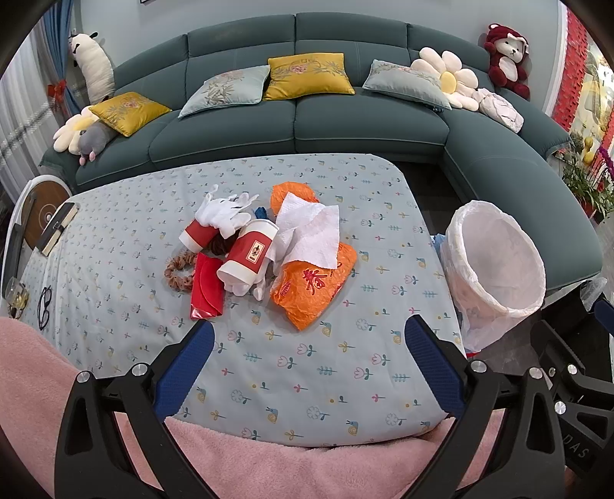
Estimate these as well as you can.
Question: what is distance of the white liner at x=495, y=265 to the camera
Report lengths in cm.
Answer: 44.3 cm

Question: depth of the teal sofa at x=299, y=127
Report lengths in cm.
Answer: 86.1 cm

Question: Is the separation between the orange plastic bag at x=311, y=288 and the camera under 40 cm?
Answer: yes

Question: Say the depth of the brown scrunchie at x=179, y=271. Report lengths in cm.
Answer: 36.5 cm

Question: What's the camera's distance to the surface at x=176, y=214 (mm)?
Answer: 449 mm

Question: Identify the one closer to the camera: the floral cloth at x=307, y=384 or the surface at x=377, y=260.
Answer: the floral cloth at x=307, y=384

